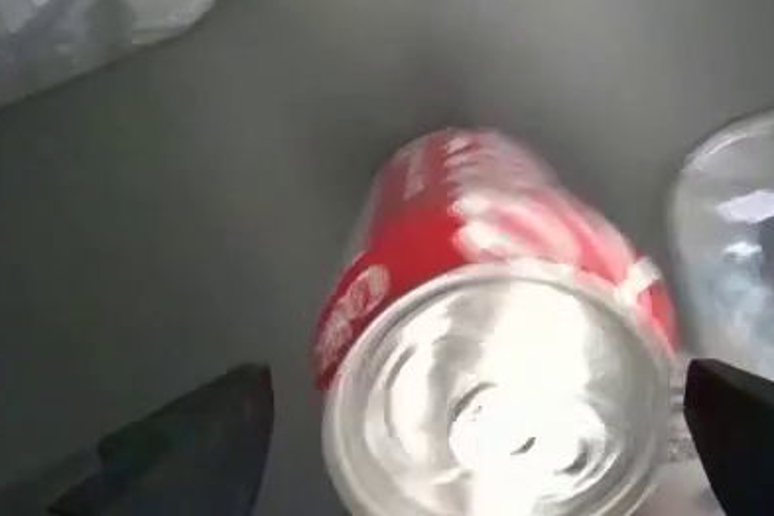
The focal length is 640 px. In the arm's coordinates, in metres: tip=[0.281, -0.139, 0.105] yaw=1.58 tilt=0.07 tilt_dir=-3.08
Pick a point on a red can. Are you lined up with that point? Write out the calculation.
Red can: pixel (479, 262)
Where the gripper would land: (479, 382)
Offset right in the picture ≈ -0.002 m
Offset up in the picture ≈ 0.025 m
Picture right, in the arm's axes = (cos(yaw), sin(yaw)) = (cos(1.58), sin(1.58)) = (-0.009, 1.000)
Picture up, in the arm's axes = (-sin(yaw), cos(yaw)) = (-1.000, -0.009)
Move = offset right * picture right + offset up * picture up = -0.002 * (-0.009, 1.000) + 0.025 * (-1.000, -0.009) = (-0.025, -0.002) m
Target = tip + move = (0.281, -0.139) + (-0.025, -0.002) = (0.256, -0.141) m
Length of the move = sqrt((-0.025)^2 + (-0.002)^2) = 0.025 m
Lined up (within 0.02 m)? 0.025 >= 0.02, so no
